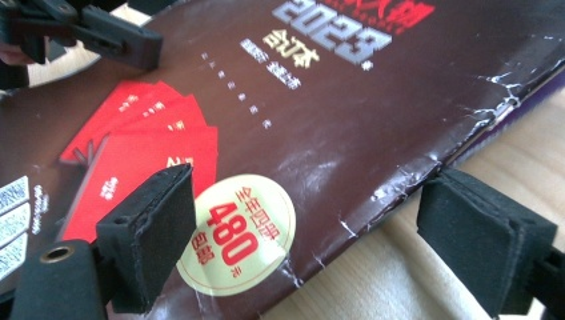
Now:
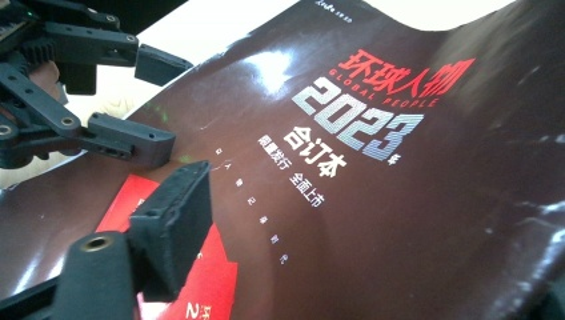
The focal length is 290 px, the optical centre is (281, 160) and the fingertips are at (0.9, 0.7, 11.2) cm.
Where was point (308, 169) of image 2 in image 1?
[284, 59]
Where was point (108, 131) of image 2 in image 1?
[101, 22]
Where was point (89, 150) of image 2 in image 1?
[83, 40]
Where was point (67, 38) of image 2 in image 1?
out of view
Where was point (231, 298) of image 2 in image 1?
[213, 150]
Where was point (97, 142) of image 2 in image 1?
[91, 31]
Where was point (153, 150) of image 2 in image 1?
[143, 48]
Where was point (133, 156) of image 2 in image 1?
[125, 53]
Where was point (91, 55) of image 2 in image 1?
out of view
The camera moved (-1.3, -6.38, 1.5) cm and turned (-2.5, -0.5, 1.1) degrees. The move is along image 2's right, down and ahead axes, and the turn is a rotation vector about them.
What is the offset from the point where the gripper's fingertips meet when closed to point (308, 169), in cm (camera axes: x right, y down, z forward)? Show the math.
In image 1: (284, 59)
Lens distortion: small
Without the rotation = (284, 59) rotated by (2.5, 0.5, -1.1) degrees = (285, 45)
Disparity in y = 45 - 169 = -124 px
Pixels from centre = 45 - 160 = -115 px
Depth = (focal length * move down - pixels from centre * move ahead) / disparity = (290 * (-6.38) - (-115) * 1.5) / (-124) = (-1850.2 - (-172.5)) / (-124) = -1677.7 / (-124) = 13.5 cm
Right of the camera = (x - centre x) * depth / focal length = (308 - 281) * 13.5 / 290 = 1.3 cm
Down from the camera = (y - centre y) * depth / focal length = (169 - 160) * 13.5 / 290 = 0.4 cm
From the fingertips = (right, down, depth) - fingertips = (1.3, 0.4, 13.5) - (0.9, 0.7, 11.2) = (0.4, -0.3, 2.3) cm
Is that point where the fingertips would close? no
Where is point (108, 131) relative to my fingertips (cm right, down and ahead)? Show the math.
In image 1: (101, 22)
Lens distortion: small
Without the rotation = (101, 22) rotated by (2.5, 0.5, -1.1) degrees = (98, 11)
Disparity in y = 11 - 131 = -120 px
Pixels from centre = 11 - 160 = -149 px
Depth = (focal length * move down - pixels from centre * move ahead) / disparity = (290 * (-6.38) - (-149) * 1.5) / (-120) = (-1850.2 - (-223.5)) / (-120) = -1626.7 / (-120) = 13.6 cm
Right of the camera = (x - centre x) * depth / focal length = (108 - 281) * 13.6 / 290 = -8.1 cm
Down from the camera = (y - centre y) * depth / focal length = (131 - 160) * 13.6 / 290 = -1.4 cm
From the fingertips = (right, down, depth) - fingertips = (-8.1, -1.4, 13.6) - (0.9, 0.7, 11.2) = (-9.0, -2.1, 2.4) cm
Is that point where the fingertips would close? no
